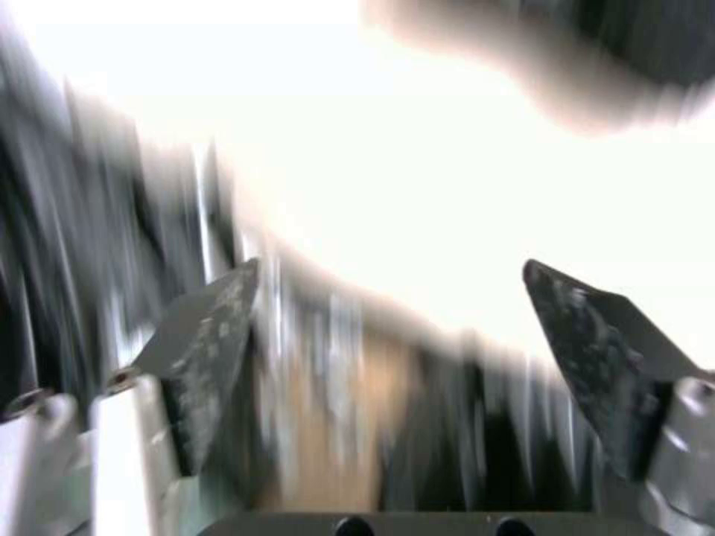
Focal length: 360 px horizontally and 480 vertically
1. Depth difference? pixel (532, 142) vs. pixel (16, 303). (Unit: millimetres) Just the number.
115
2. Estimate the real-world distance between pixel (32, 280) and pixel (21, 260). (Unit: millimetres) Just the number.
11
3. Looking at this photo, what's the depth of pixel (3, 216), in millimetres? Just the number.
226
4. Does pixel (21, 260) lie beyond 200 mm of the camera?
Yes
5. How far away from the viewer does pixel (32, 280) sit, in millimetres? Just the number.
238
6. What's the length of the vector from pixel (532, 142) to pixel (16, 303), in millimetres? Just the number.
422
